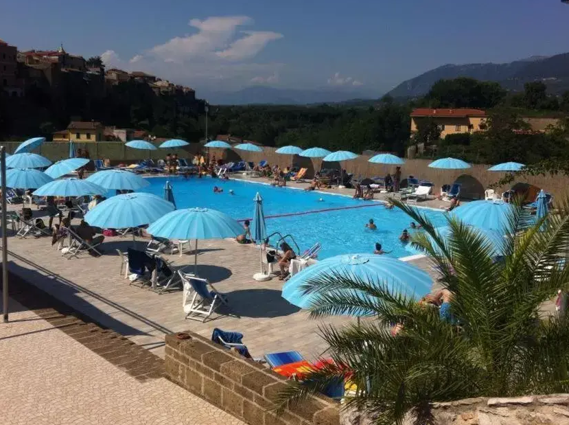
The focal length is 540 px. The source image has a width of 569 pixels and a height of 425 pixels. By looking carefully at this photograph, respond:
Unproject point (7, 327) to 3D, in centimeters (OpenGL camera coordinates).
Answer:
(-351, -146, -688)

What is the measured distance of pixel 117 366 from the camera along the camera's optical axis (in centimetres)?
577

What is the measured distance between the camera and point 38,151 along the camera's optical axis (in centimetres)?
2695

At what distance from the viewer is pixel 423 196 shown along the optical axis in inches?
834

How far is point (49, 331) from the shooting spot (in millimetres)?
6779

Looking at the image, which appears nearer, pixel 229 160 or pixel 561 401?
pixel 561 401

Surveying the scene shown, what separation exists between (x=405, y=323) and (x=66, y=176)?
2324 cm

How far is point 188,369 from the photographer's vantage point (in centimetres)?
526

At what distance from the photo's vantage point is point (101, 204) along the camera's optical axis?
1019 centimetres

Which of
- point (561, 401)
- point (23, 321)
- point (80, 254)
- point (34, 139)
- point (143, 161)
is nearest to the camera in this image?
point (561, 401)

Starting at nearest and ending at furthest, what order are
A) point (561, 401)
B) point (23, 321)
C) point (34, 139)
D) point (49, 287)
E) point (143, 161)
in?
point (561, 401)
point (23, 321)
point (49, 287)
point (34, 139)
point (143, 161)

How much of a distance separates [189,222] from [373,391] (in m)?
5.91

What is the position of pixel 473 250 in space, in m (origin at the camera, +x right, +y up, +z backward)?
(1.33, -0.27, -3.84)

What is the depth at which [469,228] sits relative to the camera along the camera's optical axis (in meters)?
4.18

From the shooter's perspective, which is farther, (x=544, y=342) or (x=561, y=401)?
(x=544, y=342)

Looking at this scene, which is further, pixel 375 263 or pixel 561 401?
pixel 375 263

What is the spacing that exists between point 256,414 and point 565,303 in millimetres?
3074

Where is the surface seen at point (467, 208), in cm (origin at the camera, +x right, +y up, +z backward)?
(348, 8, -1035)

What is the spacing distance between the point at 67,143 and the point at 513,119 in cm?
2813

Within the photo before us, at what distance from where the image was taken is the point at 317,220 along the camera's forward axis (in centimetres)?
1858

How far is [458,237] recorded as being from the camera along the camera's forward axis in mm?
3906

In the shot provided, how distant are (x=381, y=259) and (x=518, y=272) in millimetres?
2487

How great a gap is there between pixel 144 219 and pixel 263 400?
19.3 ft
